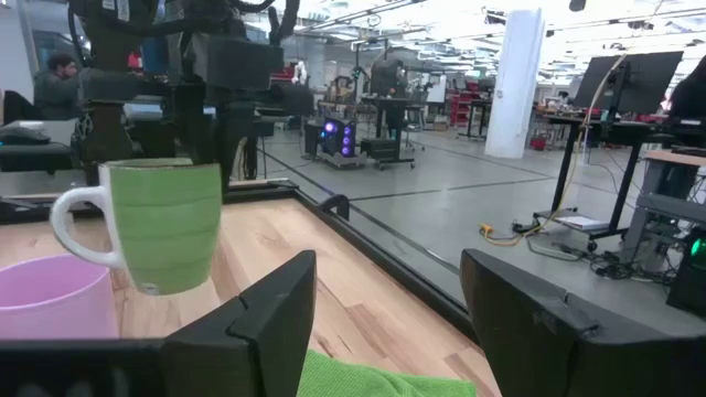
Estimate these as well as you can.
[request] If the wrist turned the camera toward the green mug, would it be turning left or right?
[reply] left
[request] If the green mug were moved to the opposite side of the gripper, would it then be to the right of the gripper from the camera's view?
[reply] yes
